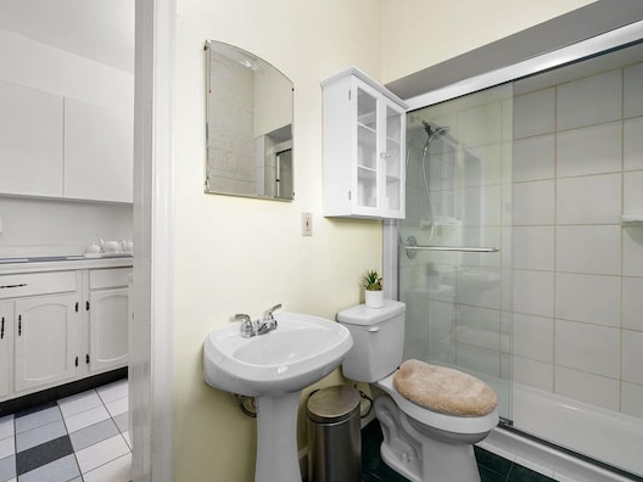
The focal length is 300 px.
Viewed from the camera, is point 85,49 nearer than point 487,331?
No

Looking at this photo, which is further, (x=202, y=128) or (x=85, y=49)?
(x=85, y=49)

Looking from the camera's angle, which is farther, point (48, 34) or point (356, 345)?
point (48, 34)

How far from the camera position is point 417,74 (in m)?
1.78

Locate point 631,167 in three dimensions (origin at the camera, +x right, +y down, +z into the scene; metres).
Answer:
(1.81, -0.43, 1.77)

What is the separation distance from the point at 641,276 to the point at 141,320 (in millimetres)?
2564

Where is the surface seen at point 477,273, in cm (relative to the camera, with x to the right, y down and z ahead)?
(90, 19, 175)

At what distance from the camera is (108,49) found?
2.42 meters

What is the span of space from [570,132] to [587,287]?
1008 millimetres

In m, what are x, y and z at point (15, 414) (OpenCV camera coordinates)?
(-1.94, 1.10, 1.90)

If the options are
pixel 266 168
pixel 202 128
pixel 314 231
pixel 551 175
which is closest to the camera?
pixel 202 128

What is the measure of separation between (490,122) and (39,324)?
3046 mm

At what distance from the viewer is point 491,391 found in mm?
1349

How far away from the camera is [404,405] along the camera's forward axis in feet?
4.59

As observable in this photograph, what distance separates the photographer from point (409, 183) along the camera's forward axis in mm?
1929

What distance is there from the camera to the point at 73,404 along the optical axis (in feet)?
6.64

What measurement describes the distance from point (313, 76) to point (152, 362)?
1.42m

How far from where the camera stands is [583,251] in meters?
1.93

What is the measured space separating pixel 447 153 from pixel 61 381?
2.95 metres

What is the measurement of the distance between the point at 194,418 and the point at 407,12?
2353 mm

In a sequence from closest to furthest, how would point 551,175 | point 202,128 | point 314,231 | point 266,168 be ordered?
1. point 202,128
2. point 266,168
3. point 314,231
4. point 551,175

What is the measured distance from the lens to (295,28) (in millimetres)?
1419

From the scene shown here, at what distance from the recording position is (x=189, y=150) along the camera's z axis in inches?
40.7
